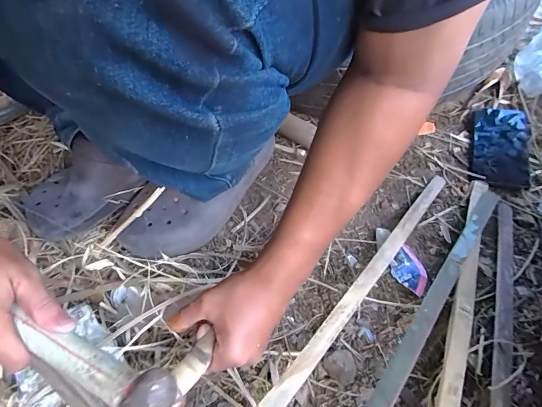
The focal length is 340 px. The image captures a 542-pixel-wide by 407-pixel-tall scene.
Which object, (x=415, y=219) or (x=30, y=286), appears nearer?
(x=30, y=286)

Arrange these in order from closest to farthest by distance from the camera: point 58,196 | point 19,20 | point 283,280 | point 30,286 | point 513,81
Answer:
1. point 19,20
2. point 30,286
3. point 283,280
4. point 58,196
5. point 513,81

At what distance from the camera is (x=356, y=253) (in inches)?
17.92

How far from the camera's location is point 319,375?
0.359 meters

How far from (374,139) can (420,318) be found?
207mm

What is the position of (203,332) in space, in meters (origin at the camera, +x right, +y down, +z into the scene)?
(-0.065, 0.125, 0.331)

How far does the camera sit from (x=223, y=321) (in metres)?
0.310

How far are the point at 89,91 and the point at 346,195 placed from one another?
0.680 ft

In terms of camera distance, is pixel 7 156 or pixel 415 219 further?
pixel 7 156

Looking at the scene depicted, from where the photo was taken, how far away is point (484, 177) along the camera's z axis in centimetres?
51.8

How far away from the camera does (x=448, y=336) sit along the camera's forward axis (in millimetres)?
352

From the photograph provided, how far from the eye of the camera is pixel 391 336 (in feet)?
1.263

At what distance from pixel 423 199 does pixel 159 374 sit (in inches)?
16.43

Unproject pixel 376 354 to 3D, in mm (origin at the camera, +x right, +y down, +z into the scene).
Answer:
(113, 163, 372)

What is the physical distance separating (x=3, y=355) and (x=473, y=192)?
56.4 centimetres

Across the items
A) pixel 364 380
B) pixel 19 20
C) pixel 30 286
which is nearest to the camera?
pixel 19 20

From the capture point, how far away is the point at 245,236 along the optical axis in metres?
0.471

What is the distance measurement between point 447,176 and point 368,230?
16.6 cm

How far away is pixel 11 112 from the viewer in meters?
0.589

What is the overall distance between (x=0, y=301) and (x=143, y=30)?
0.746 feet

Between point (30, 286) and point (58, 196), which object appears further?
point (58, 196)

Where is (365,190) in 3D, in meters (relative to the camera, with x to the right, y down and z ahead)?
(0.078, -0.011, 0.286)

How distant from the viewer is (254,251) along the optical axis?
45.4cm
